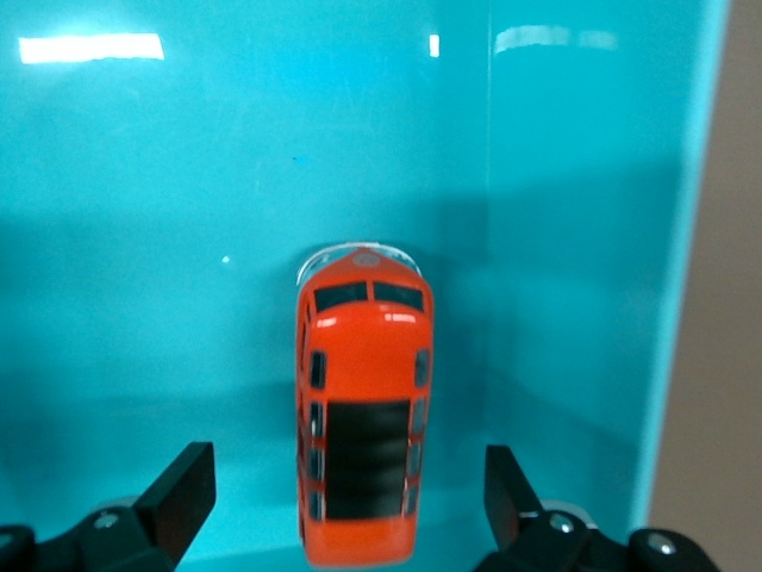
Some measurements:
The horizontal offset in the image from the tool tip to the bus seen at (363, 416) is 0.4 centimeters right.
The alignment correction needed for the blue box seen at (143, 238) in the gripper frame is 8.3 centimeters left and 7.7 centimeters up.
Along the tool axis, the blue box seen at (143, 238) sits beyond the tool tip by 2.6 centimeters.
